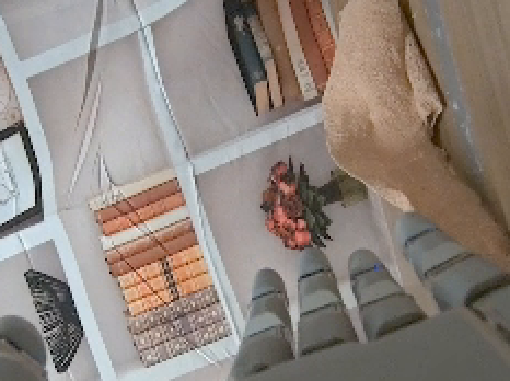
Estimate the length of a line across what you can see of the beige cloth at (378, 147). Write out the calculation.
Real size ≈ 6.0 cm
Edge pixels: (340, 164), (435, 123)
Size in pixels = √((435 − 340)² + (164 − 123)²) = 103 px
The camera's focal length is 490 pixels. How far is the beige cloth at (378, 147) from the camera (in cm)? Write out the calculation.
Depth = focal length × real size ÷ size in pixels = 490 × 6.0 ÷ 103 = 28.5 cm
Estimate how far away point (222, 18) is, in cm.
53.1
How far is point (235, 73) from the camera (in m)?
0.534
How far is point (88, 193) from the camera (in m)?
0.544
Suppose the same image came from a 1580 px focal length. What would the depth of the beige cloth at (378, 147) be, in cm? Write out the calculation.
Depth = focal length × real size ÷ size in pixels = 1580 × 6.0 ÷ 103 = 92.0 cm
